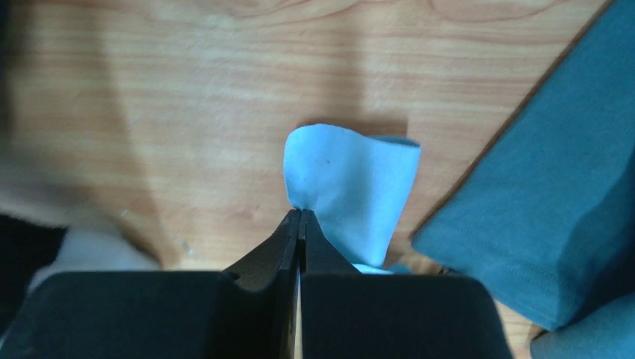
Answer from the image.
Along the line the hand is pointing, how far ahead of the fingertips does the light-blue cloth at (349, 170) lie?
The along-axis distance from the fingertips to the light-blue cloth at (349, 170) works out to 13 mm.
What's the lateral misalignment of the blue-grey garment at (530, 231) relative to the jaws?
For the fingers to line up with the blue-grey garment at (530, 231), the hand should shift 112 mm right.
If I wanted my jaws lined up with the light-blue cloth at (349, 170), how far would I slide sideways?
With respect to the gripper tips, the lateral displacement of the light-blue cloth at (349, 170) is 21 mm right.
